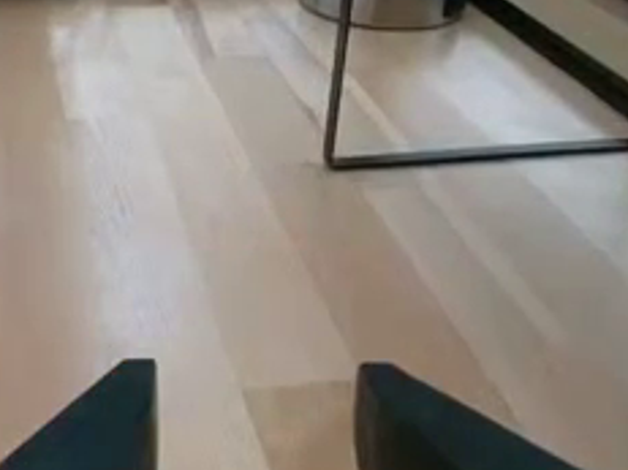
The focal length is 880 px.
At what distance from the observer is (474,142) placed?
0.541m

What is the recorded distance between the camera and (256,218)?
44.2 centimetres

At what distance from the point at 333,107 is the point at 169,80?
0.139 m

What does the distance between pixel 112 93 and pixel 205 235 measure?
0.168 metres

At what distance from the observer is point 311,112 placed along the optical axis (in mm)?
551

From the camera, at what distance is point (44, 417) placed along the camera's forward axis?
0.306 meters

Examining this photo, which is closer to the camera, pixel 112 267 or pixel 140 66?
pixel 112 267

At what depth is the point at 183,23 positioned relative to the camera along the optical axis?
658 millimetres

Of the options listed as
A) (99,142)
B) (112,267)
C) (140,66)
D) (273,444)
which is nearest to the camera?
(273,444)

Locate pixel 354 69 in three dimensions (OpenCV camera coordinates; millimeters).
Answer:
(25, -113, 615)

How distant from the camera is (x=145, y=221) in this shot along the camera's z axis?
428mm

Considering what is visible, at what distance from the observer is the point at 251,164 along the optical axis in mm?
490

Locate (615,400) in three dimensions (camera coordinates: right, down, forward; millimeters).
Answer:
(112, 63, 353)

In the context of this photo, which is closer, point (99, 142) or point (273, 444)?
point (273, 444)

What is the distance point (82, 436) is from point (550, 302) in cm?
35.0

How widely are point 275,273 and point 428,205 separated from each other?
0.108 meters

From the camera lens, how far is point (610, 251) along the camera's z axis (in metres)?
0.450

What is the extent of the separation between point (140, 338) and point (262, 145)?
0.617ft

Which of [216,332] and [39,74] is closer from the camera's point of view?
[216,332]

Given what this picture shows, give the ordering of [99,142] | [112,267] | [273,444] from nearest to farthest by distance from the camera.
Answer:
[273,444]
[112,267]
[99,142]

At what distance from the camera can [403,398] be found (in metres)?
0.094

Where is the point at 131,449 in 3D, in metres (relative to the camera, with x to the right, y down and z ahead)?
(-0.017, 0.020, 0.079)

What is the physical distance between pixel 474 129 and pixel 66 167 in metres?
0.247
